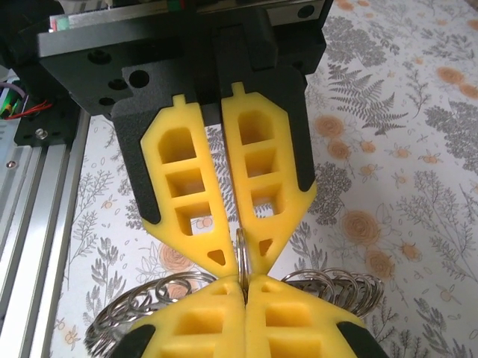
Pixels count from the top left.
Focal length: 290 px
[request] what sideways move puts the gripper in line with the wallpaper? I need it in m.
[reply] right: 0.228 m
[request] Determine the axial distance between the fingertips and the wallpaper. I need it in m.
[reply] 0.376 m
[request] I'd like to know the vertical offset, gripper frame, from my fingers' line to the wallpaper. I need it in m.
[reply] up: 0.005 m
